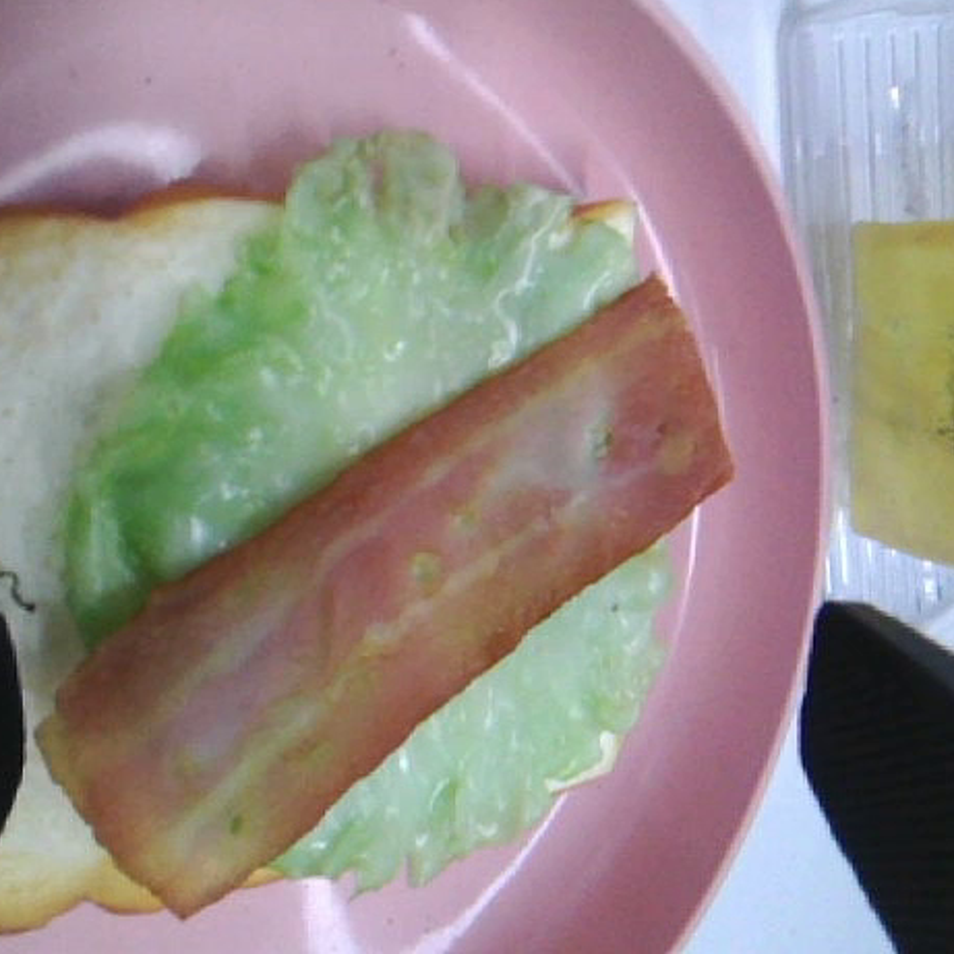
(1) What's the physical length of the bacon strip, in inches? A rough figure will do.
Solution: 5 inches
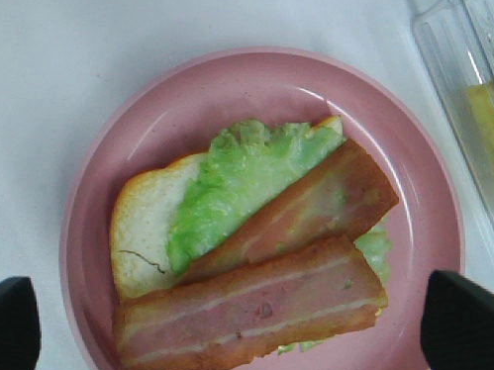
(2) What's the physical length of the bacon at <319, 291>, in inches? A rough figure will do.
Solution: 5 inches
